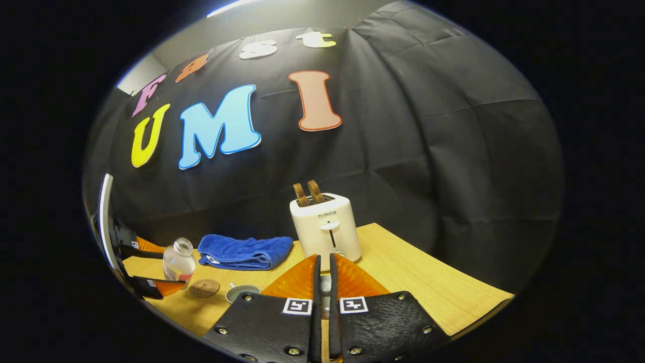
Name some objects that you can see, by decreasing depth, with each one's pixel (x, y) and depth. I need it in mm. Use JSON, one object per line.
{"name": "orange letter I", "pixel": [318, 114], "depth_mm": 521}
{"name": "blue letter M", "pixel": [233, 115], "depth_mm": 450}
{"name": "blue towel", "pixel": [215, 250], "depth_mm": 399}
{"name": "white toaster", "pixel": [324, 228], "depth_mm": 276}

